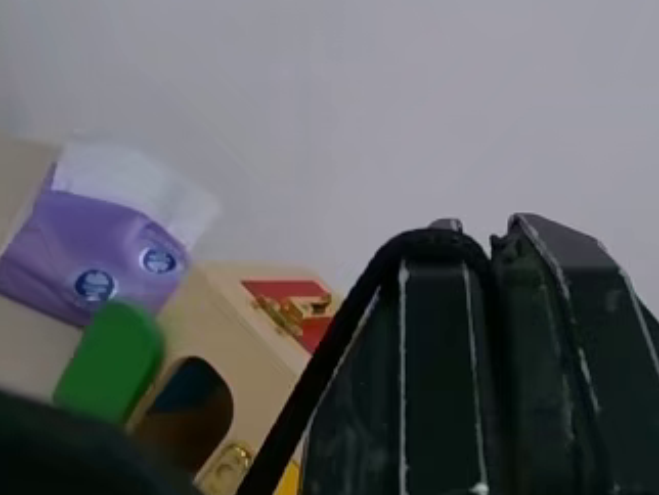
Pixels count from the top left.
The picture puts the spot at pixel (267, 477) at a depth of one hundred nine millimetres.
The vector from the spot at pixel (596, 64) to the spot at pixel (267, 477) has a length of six hundred thirteen millimetres.
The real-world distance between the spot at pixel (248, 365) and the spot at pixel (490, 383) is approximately three hundred thirty-eight millimetres.
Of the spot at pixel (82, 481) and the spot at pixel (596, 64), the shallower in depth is the spot at pixel (82, 481).
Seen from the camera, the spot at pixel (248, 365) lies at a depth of three hundred ninety-seven millimetres.
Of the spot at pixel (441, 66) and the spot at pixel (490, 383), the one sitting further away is the spot at pixel (441, 66).
